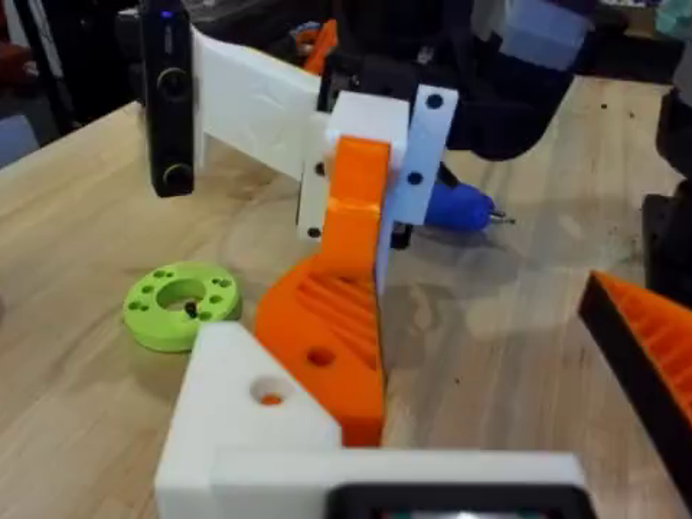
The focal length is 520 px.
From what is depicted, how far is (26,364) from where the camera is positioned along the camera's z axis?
1.230 feet

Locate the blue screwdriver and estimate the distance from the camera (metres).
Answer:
[460, 212], 0.479 metres

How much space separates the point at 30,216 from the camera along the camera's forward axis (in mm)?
530

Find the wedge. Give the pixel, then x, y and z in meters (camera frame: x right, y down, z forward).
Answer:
(340,325), at (-0.002, 0.021, 0.165)

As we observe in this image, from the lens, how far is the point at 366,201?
0.186 metres

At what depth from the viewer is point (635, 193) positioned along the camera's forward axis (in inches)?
22.23

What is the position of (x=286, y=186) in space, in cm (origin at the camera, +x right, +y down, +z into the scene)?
(-6.6, -8.1, 58.0)

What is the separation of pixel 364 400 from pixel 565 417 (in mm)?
250

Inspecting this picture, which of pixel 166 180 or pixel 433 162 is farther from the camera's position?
pixel 166 180

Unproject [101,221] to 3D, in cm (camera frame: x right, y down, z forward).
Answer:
(-24.6, -3.8, 52.5)

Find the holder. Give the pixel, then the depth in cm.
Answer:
(173, 327), 37.5 cm

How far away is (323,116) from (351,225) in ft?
0.295

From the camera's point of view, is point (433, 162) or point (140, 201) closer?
point (433, 162)

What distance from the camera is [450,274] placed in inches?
17.99

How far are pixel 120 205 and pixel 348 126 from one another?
0.416 m

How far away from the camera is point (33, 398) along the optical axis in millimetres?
350

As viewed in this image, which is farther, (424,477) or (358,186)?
(358,186)

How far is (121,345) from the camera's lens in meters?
0.389

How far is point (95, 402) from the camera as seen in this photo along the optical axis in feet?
1.139

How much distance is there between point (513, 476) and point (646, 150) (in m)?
0.661
